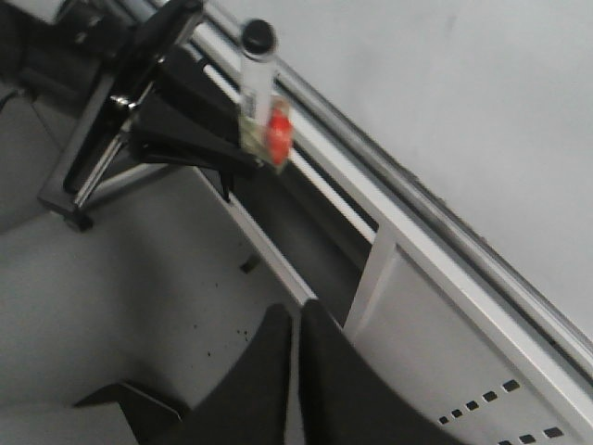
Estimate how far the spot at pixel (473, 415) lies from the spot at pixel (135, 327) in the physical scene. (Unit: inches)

35.6 in

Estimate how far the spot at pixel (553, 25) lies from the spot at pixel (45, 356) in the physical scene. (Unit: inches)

47.4 in

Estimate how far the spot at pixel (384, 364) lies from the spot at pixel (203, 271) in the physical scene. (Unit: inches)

30.0 in

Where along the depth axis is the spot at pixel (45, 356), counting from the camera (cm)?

107.2 cm

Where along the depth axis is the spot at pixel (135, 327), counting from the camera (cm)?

112.6 cm

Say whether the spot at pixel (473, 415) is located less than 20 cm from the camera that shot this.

no

